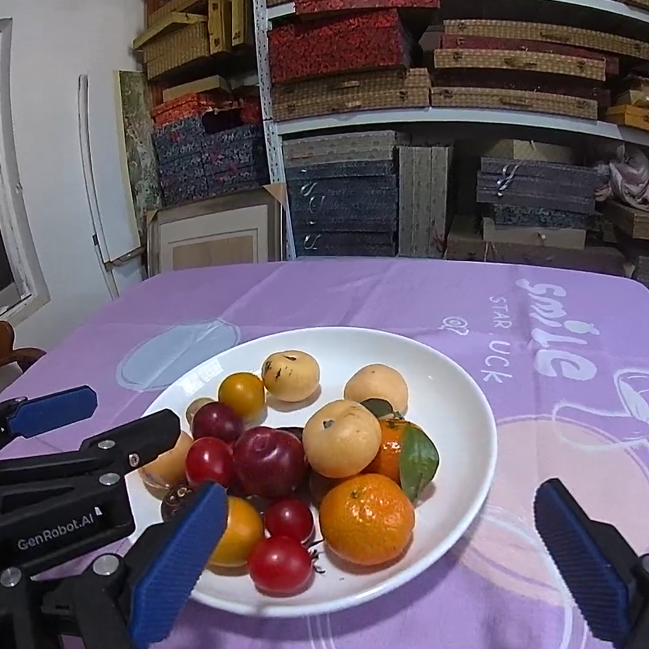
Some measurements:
If the plum were mistakenly moved to exactly where the pear is, would it shift to the left or right?
right

Hit the plum from its left side, as seen in the image: would it move toward the picture's middle?
yes

One statement says the plate at <462, 404> is right of the image centre; another says it is left. Which should be rejected, the first or the second?
the second

